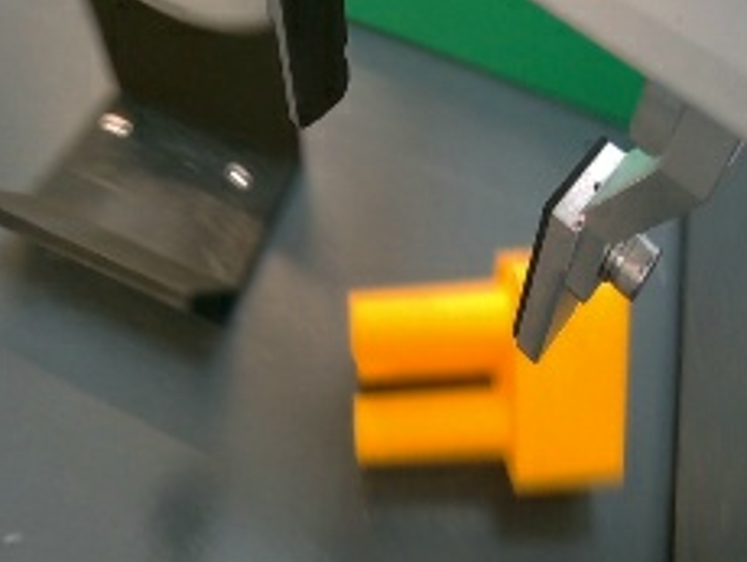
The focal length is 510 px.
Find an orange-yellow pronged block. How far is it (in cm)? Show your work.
Pixel: (557, 423)
Endpoints: (358, 373), (625, 373)
Apparent size = 625 - 358 = 267 px
Actual size: about 9.8 cm
Depth = focal length * actual size / apparent size = 510 * 9.8 / 267 = 18.7 cm
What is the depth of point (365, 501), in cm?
20.6
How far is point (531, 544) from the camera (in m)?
0.203
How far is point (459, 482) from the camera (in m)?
0.212
